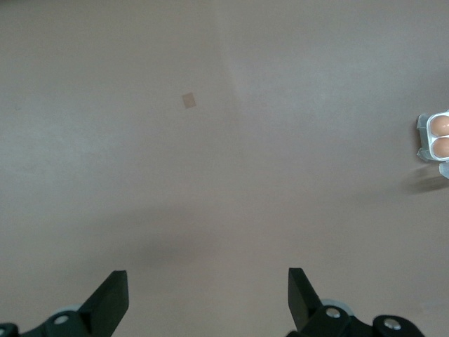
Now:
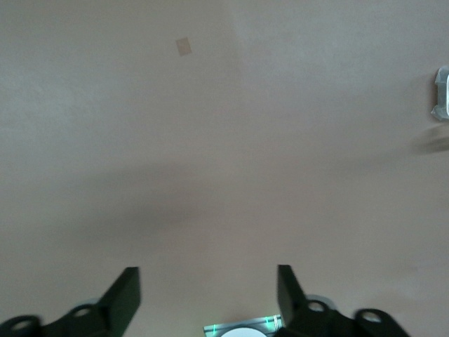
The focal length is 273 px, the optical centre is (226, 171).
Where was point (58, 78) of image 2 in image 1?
[77, 129]
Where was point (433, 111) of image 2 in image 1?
[418, 153]
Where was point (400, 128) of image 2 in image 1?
[389, 169]
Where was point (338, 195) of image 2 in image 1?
[336, 234]
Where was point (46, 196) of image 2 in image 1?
[58, 236]
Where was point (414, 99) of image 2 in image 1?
[399, 142]
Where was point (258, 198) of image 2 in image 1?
[259, 237]
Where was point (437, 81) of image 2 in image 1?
[418, 127]
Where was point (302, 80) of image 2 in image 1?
[295, 127]
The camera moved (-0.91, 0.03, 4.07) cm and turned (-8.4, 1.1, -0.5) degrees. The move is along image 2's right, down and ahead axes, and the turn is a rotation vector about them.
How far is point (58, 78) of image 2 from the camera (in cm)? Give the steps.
In image 1: (77, 129)
Lens distortion: small
Without the rotation = (77, 129) rotated by (8.4, -1.1, 0.5) degrees = (65, 85)
Shift in x = 65 - 58 = 7 px, too small to triangulate
Estimated depth ~ 52.3 cm
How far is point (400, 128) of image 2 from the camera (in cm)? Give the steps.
In image 1: (389, 169)
Lens distortion: small
Without the rotation = (389, 169) rotated by (8.4, -1.1, 0.5) degrees = (384, 130)
Shift in x = 384 - 400 = -16 px
Pixels from centre = 384 - 226 = 158 px
Depth = (focal length * move right - pixels from centre * move ahead) / shift = (273 * (-0.91) - 158 * 4.07) / (-16) = (-248.43 - 643.06) / (-16) = -891.49 / (-16) = 55.7 cm
